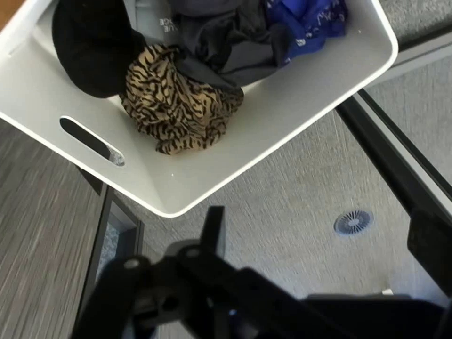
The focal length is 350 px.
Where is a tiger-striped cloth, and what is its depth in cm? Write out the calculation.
Pixel: (176, 106)
Opposite edges: (127, 72), (222, 135)
Size in the image = √((222 - 127)² + (135 - 72)²) = 114 px
Actual size ≈ 16.3 cm
Depth = focal length × actual size / size in the image = 350 × 16.3 / 114 = 50.0 cm
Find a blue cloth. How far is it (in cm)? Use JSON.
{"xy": [309, 23], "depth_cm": 45.1}
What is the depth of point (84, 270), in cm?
100.5
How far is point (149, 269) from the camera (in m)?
0.108
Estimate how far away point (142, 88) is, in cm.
46.4
